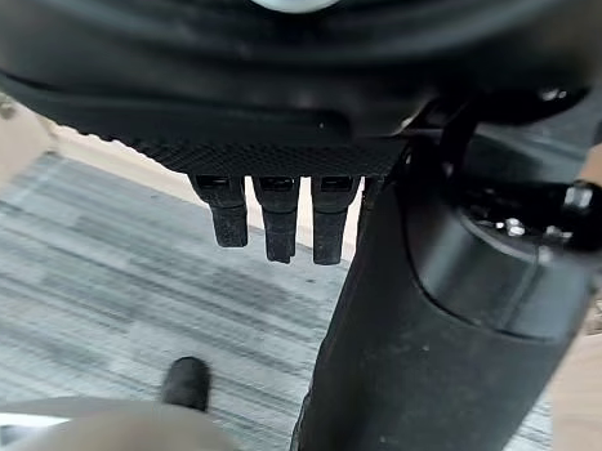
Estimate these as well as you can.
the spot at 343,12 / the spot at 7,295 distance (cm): 66.6
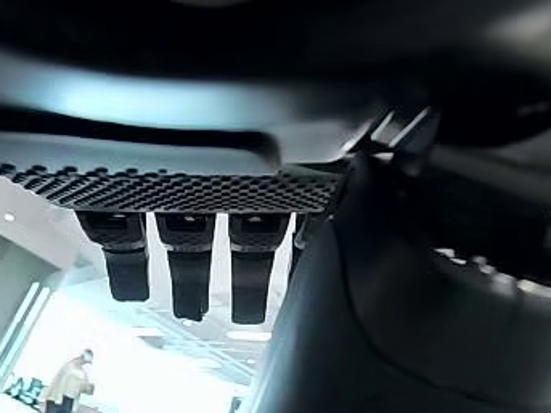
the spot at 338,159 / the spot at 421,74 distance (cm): 1.9
